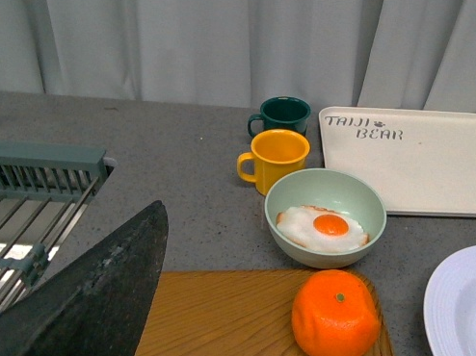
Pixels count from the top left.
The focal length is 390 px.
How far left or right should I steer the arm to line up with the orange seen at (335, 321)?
Best guess: 2.7 cm right.
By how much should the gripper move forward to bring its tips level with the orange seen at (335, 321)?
The orange seen at (335, 321) is 11.4 cm ahead.
